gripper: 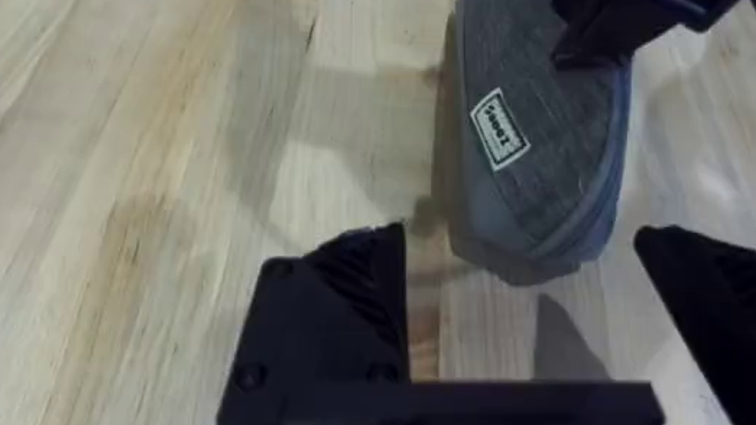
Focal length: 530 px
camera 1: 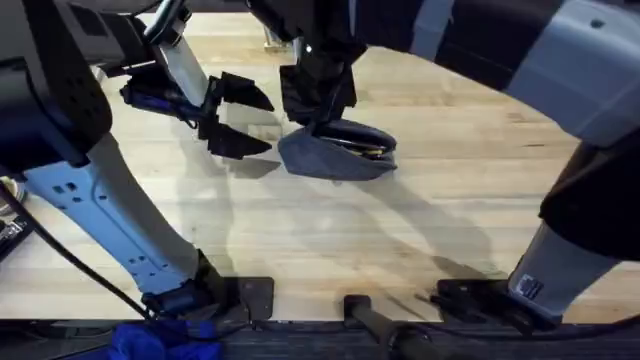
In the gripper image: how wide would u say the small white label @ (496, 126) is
approximately 0.7 inches
